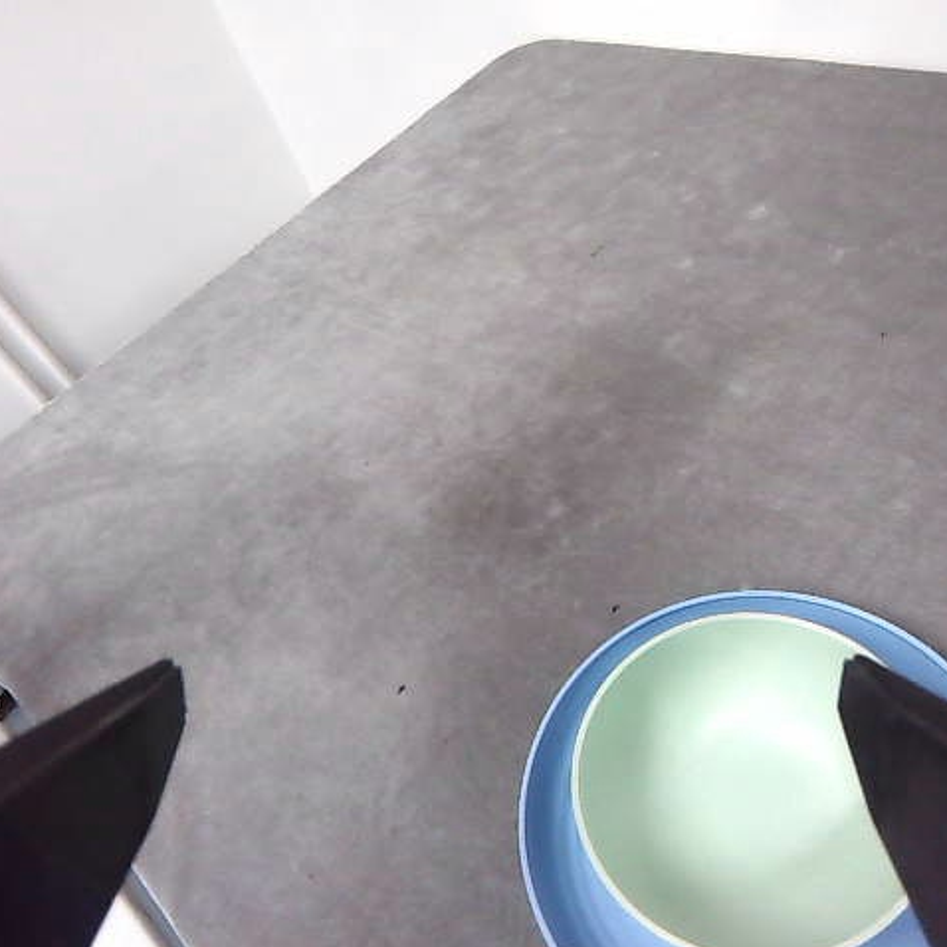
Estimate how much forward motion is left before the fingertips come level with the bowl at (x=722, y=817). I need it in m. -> 0.201m.
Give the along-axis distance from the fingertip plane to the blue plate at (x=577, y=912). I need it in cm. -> 17.5cm.
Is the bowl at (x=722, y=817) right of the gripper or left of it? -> Pretty sure it's right.
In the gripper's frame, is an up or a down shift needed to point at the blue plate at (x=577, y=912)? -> It's down.
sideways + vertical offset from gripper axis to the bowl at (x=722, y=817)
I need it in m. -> Shift 0.090m right and 0.205m down.
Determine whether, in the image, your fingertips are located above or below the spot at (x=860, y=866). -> In the image, the fingertips are above the spot at (x=860, y=866).
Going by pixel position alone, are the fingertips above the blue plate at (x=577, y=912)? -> Yes.
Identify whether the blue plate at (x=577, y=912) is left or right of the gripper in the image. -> right
